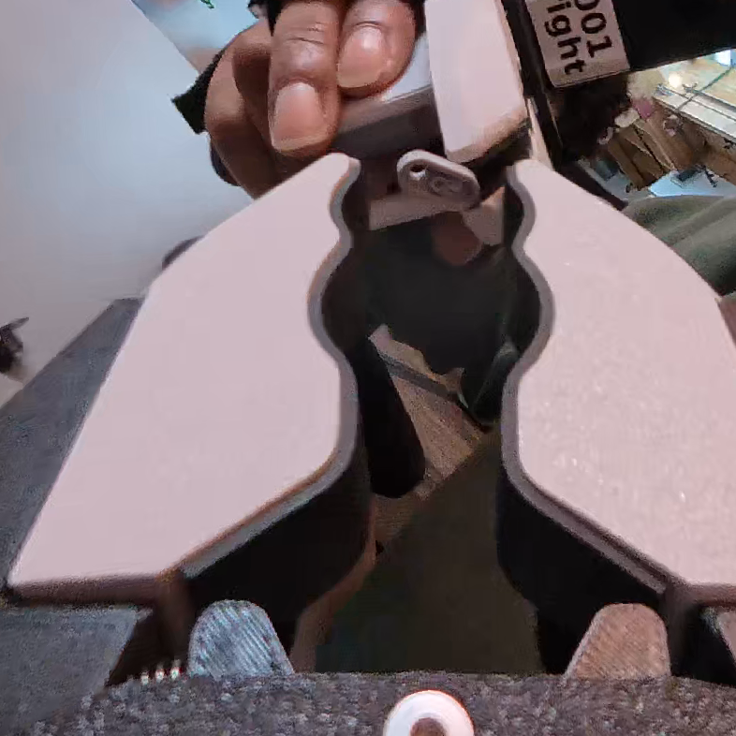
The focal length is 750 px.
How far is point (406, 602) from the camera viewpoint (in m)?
0.300

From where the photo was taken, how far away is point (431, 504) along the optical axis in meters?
0.338

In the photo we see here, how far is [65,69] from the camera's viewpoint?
40.8 centimetres

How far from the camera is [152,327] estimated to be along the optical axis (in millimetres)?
91
